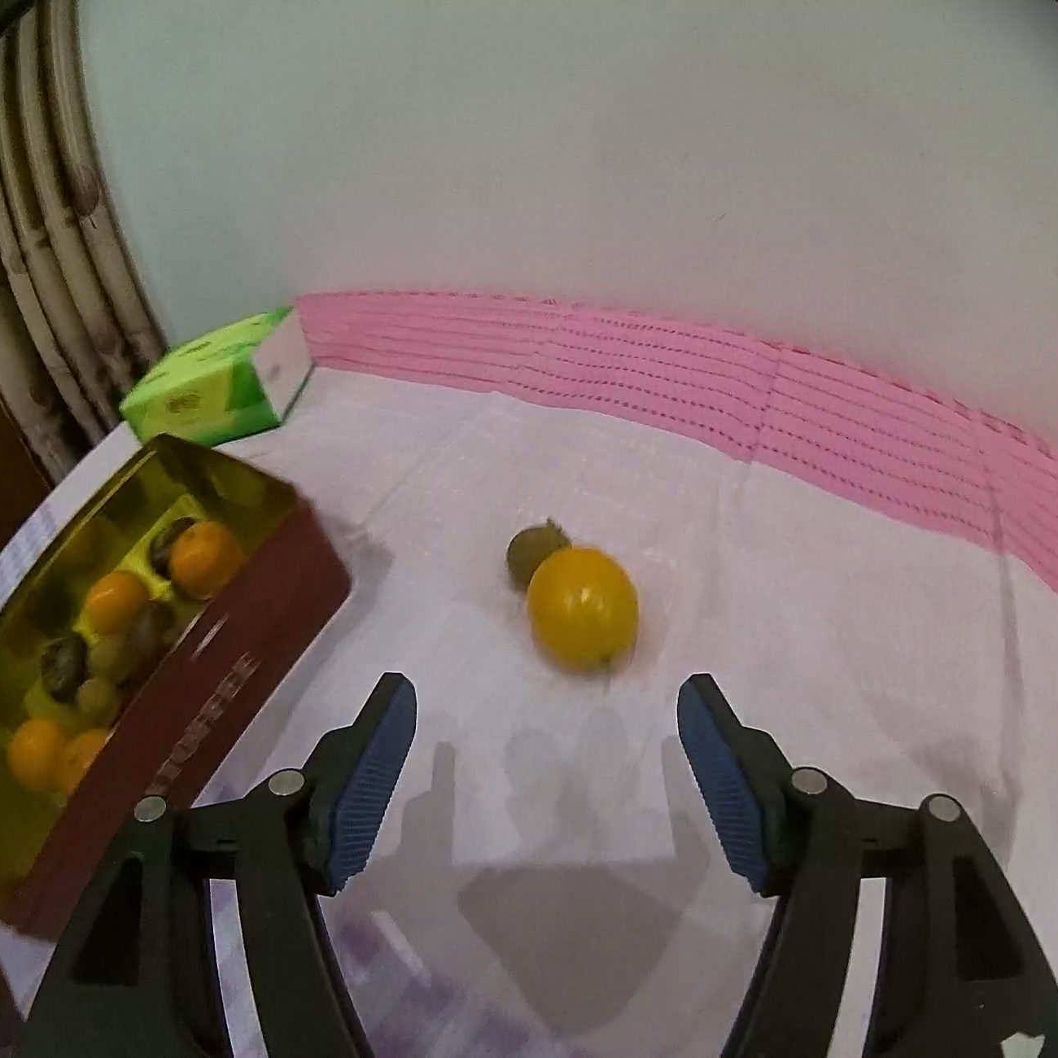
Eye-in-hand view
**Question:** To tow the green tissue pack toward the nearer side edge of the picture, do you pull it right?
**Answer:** no

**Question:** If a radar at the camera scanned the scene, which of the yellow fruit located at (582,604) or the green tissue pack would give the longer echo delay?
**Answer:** the green tissue pack

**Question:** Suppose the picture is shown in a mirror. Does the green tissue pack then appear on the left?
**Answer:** no

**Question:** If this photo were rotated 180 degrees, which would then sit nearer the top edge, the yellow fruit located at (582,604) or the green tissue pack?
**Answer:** the yellow fruit

